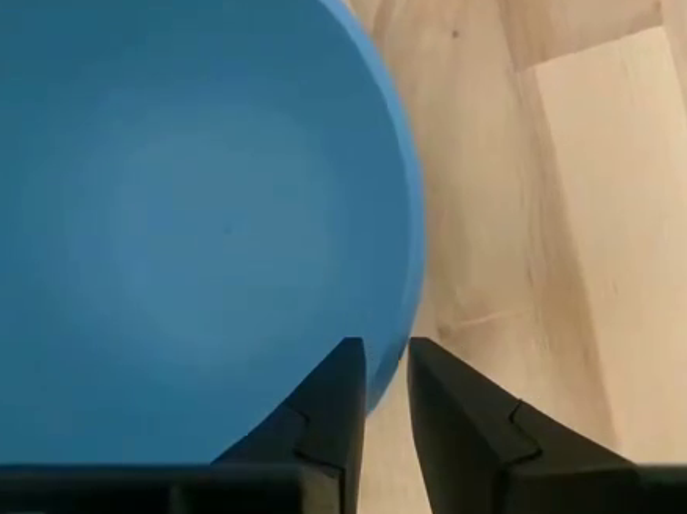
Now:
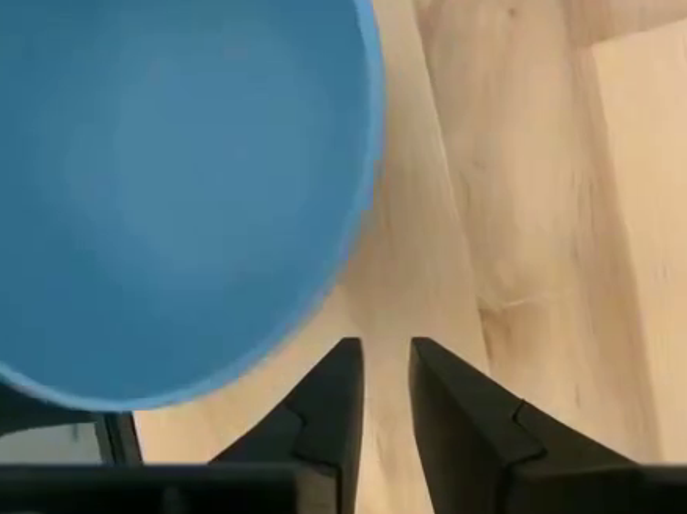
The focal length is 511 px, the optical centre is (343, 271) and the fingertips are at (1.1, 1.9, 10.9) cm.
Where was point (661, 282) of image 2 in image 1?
[611, 298]
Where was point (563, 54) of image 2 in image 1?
[507, 75]
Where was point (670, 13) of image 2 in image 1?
[607, 32]
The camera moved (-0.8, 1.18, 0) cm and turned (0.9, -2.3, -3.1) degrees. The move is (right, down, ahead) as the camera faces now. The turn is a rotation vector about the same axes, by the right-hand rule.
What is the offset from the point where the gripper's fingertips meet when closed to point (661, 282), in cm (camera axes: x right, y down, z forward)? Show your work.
Same point in image 1: (611, 298)
Lens distortion: small
With the camera's turn undone = (611, 298) rotated by (-0.9, 2.3, 3.1) degrees = (636, 322)
Parallax in y = 322 - 282 = 40 px
Pixels from centre = 322 - 271 = 51 px
Depth = (focal length * move down - pixels from centre * move ahead) / parallax = (511 * 1.18 - 51 * 0) / 40 = (602.98 - 0) / 40 = 602.98 / 40 = 15.1 cm
Right of the camera = (x - centre x) * depth / focal length = (661 - 343) * 15.1 / 511 = 9.4 cm
Down from the camera = (y - centre y) * depth / focal length = (282 - 271) * 15.1 / 511 = 0.3 cm
From the fingertips = (right, down, depth) - fingertips = (9.4, 0.3, 15.1) - (1.1, 1.9, 10.9) = (8.3, -1.6, 4.2) cm
Is that point where the fingertips would close? no
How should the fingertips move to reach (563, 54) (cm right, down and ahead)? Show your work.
Same point in image 1: (507, 75)
Lens distortion: small
With the camera's turn undone = (507, 75) rotated by (-0.9, 2.3, 3.1) degrees = (539, 91)
Parallax in y = 91 - 54 = 37 px
Pixels from centre = 91 - 271 = -180 px
Depth = (focal length * move down - pixels from centre * move ahead) / parallax = (511 * 1.18 - (-180) * 0) / 37 = (602.98 - 0) / 37 = 602.98 / 37 = 16.3 cm
Right of the camera = (x - centre x) * depth / focal length = (563 - 343) * 16.3 / 511 = 7.0 cm
Down from the camera = (y - centre y) * depth / focal length = (54 - 271) * 16.3 / 511 = -6.9 cm
From the fingertips = (right, down, depth) - fingertips = (7.0, -6.9, 16.3) - (1.1, 1.9, 10.9) = (5.9, -8.8, 5.4) cm
Is that point where the fingertips would close? no
